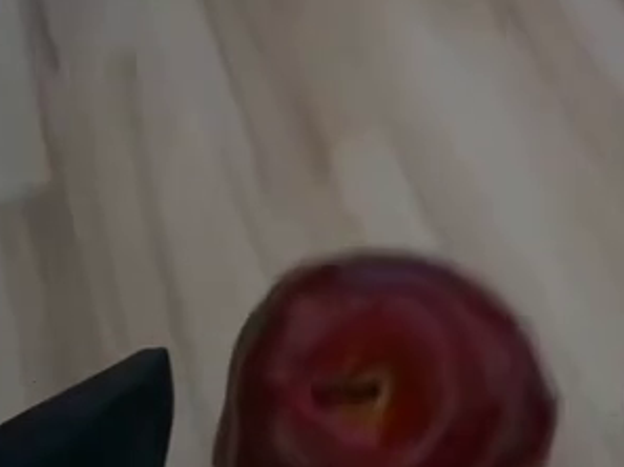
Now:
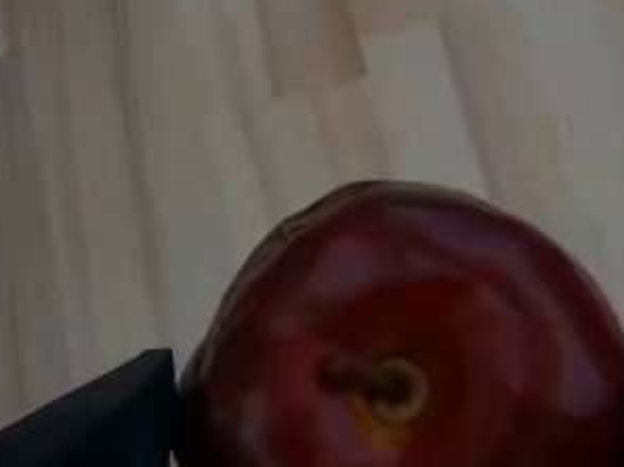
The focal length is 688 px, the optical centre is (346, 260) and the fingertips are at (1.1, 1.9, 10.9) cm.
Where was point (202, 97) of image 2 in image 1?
[211, 203]
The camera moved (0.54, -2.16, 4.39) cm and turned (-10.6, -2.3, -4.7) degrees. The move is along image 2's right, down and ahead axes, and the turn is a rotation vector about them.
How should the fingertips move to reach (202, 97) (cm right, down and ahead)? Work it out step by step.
In image 1: (211, 203)
Lens distortion: small
With the camera's turn undone = (211, 203) rotated by (10.6, 2.3, 4.7) degrees = (246, 62)
Parallax in x = 246 - 202 = 44 px
Pixels from centre = 246 - 346 = -100 px
Depth = (focal length · move right - pixels from centre · move ahead) / parallax = (688 · 0.54 - (-100) · 4.39) / 44 = (371.52 - (-439)) / 44 = 810.52 / 44 = 18.4 cm
Right of the camera = (x - centre x) · depth / focal length = (202 - 346) · 18.4 / 688 = -3.9 cm
Down from the camera = (y - centre y) · depth / focal length = (97 - 260) · 18.4 / 688 = -4.4 cm
Offset = (right, down, depth) - fingertips = (-3.9, -4.4, 18.4) - (1.1, 1.9, 10.9) = (-5.0, -6.3, 7.5) cm
If I closed now, would that point be between the fingertips? no
